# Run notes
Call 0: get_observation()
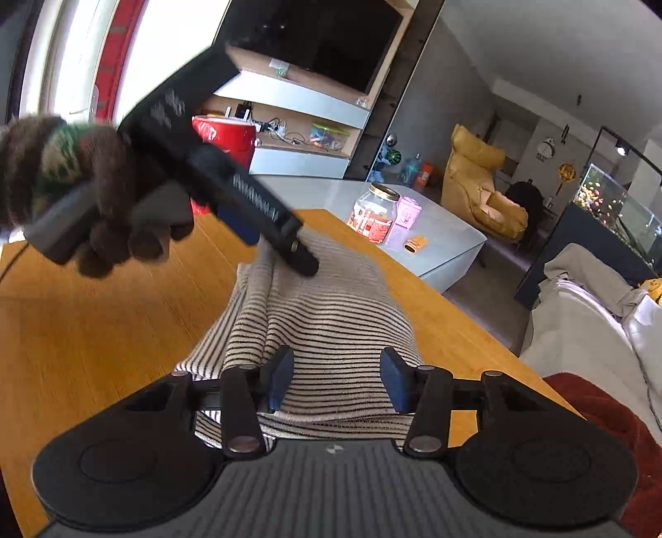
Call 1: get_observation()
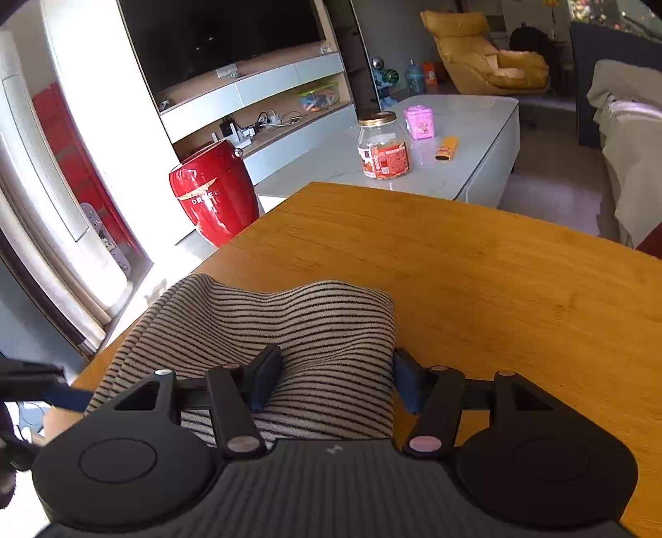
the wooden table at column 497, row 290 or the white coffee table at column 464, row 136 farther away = the white coffee table
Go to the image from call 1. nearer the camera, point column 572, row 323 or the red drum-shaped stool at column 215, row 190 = point column 572, row 323
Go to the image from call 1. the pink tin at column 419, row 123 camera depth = 2.6 feet
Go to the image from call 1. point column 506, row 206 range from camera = 3.9 feet
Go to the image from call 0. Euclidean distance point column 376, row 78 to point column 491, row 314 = 7.7 feet
